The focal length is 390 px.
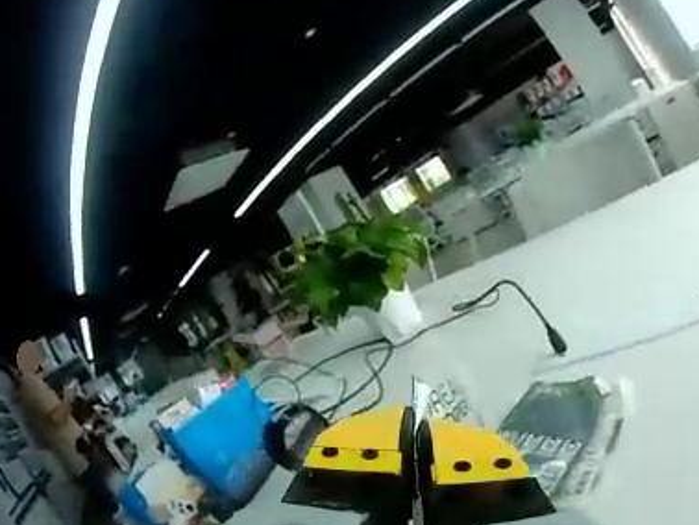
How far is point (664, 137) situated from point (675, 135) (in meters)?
0.09

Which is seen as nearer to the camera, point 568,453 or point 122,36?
point 568,453

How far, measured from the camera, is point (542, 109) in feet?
15.18

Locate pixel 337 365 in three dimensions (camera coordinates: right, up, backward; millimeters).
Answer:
(-33, -231, -867)

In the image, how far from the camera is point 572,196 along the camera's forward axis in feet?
2.98

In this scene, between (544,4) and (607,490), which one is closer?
(607,490)

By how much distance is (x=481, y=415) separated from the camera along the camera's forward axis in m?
0.35

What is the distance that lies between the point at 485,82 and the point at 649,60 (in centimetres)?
247.2

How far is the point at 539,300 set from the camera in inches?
19.81

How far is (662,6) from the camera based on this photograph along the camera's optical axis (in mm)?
2069

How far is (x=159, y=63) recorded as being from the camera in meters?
2.32

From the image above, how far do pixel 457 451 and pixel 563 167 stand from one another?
41.07 inches

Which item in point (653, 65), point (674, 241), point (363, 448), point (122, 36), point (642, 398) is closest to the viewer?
point (363, 448)

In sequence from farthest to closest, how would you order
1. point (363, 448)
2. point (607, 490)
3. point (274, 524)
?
point (607, 490) → point (363, 448) → point (274, 524)

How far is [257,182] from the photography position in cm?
509.4

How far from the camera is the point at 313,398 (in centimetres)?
74.3

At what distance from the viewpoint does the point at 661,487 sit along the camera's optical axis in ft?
0.47

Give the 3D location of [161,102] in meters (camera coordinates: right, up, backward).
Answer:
(-1.602, 1.221, -2.756)

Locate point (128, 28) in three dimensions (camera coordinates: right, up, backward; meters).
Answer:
(-1.480, 1.352, -1.840)

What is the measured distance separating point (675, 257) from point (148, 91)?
321.0cm

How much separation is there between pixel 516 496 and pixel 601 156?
1025 mm

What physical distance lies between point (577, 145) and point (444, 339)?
0.68 m

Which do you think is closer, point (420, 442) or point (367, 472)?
point (367, 472)
